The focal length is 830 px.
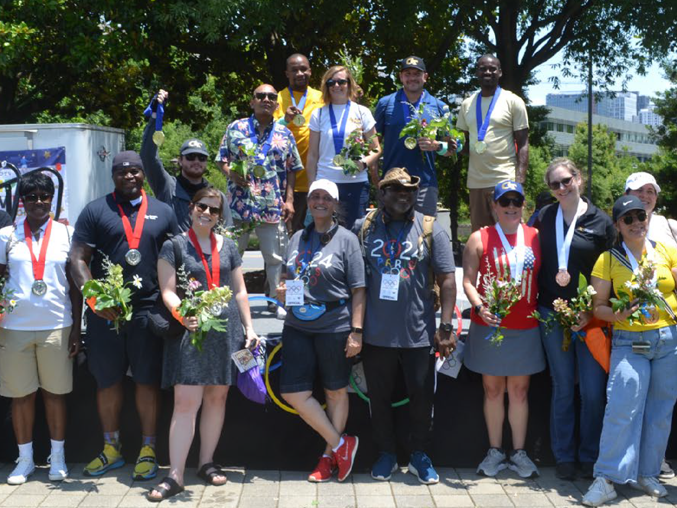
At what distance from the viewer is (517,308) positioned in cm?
557

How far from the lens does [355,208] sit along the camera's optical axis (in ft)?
23.1

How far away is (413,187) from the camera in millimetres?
5513

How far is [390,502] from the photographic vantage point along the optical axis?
5241 mm

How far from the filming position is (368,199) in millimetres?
7240

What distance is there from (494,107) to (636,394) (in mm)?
2875

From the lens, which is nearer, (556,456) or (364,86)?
(556,456)

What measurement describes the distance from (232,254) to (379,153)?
189cm

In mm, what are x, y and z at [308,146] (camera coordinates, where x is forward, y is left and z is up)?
(7128, 258, 915)

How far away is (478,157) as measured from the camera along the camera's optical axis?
721cm

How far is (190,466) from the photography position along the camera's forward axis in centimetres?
596

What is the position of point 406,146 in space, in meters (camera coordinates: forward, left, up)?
(6.70, -0.54, 0.86)

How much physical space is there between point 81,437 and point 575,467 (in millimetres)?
3477

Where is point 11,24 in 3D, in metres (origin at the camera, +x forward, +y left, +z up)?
(11.73, 4.66, 3.27)

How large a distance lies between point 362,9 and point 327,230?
8876mm

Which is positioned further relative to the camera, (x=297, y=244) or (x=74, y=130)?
(x=74, y=130)

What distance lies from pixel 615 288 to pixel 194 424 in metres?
2.83

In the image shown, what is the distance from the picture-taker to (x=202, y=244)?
5.41 meters

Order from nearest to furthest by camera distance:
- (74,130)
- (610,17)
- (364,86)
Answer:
1. (74,130)
2. (610,17)
3. (364,86)

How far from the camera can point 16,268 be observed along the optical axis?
212 inches

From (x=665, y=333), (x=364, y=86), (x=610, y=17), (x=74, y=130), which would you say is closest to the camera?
(x=665, y=333)

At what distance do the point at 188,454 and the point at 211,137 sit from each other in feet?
75.1

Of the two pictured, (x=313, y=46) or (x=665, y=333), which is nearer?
(x=665, y=333)
